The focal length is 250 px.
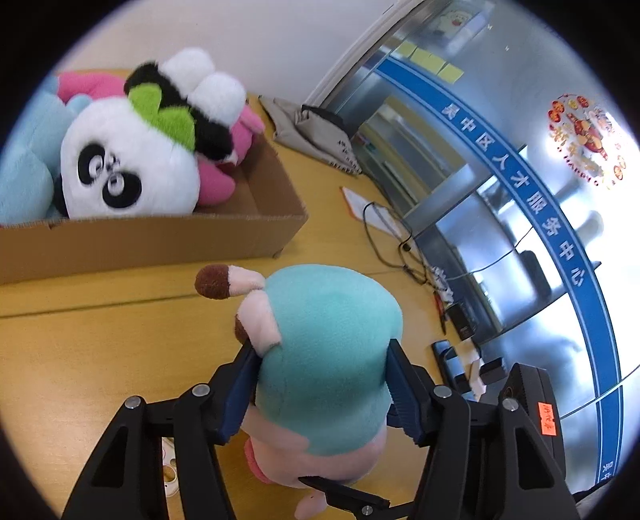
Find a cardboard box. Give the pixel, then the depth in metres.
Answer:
[160, 244], 0.189 metres

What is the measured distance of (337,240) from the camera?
43.7 centimetres

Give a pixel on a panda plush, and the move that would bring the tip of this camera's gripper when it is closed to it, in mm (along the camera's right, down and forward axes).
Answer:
(128,172), offset (-148, -116, 5)

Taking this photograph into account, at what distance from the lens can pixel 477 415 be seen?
0.209 feet

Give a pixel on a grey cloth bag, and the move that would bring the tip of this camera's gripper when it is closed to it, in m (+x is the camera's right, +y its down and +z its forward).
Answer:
(316, 132), offset (-0.012, -0.417, 0.444)

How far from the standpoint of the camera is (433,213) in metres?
0.67

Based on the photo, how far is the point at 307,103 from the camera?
0.76m

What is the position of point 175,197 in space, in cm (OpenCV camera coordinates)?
(-12.2, -6.8, 17.5)

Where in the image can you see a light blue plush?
(24, 168)

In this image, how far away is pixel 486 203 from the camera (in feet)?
1.80

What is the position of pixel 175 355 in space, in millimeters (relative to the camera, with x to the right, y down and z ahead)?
(-131, 69, 188)

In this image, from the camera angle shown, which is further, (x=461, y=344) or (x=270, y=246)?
(x=461, y=344)

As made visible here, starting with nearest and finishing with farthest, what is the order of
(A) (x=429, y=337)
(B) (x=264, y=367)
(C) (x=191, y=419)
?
1. (C) (x=191, y=419)
2. (B) (x=264, y=367)
3. (A) (x=429, y=337)

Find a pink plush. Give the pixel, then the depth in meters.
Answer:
[216, 184], 0.265 meters

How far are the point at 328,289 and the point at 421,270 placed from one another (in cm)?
53.3

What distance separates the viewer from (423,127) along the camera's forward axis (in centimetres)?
64.7

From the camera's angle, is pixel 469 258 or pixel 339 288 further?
pixel 469 258

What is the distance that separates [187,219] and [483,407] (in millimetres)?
225

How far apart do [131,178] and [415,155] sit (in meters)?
0.78

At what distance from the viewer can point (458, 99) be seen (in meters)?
0.53

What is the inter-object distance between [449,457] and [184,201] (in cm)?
23.6

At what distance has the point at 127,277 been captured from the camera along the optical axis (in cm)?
19.1
